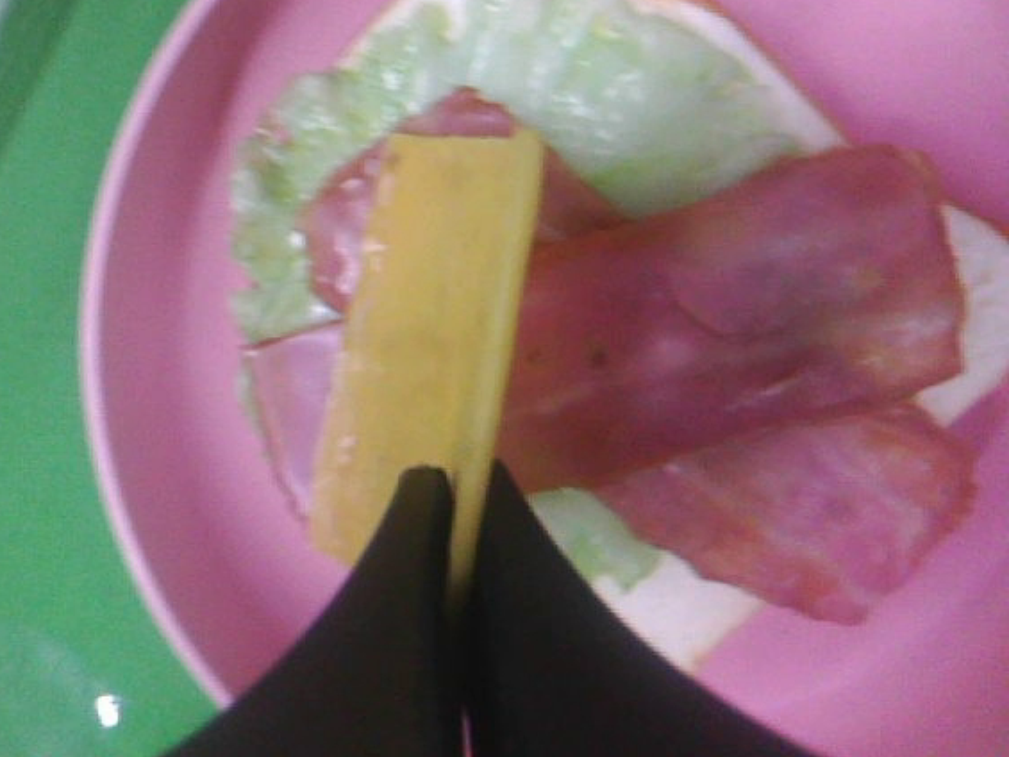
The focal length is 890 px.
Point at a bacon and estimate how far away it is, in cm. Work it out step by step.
Pixel: (817, 516)
Opposite edges: (671, 551), (970, 496)
Size in pixels = sqrt((970 - 671)^2 + (551 - 496)^2) = 304 px
Real size: about 5.4 cm
Depth = focal length * real size / size in pixels = 890 * 5.4 / 304 = 15.8 cm
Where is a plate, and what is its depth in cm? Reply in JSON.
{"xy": [875, 0], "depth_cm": 16.9}
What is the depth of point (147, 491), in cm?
18.4
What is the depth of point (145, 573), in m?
0.178
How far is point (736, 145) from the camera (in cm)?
15.9
